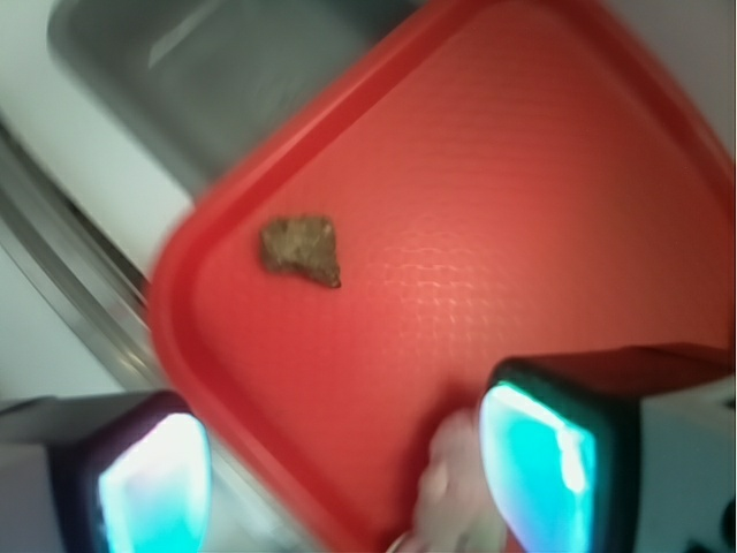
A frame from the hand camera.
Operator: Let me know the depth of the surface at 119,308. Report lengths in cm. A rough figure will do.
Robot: 18 cm
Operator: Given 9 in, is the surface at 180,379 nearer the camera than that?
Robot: yes
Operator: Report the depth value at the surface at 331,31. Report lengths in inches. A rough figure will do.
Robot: 8 in
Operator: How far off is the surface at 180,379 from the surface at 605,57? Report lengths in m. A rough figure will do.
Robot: 0.28 m
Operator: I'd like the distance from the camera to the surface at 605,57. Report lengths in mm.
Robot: 202 mm
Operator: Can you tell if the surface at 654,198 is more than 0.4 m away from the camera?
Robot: no
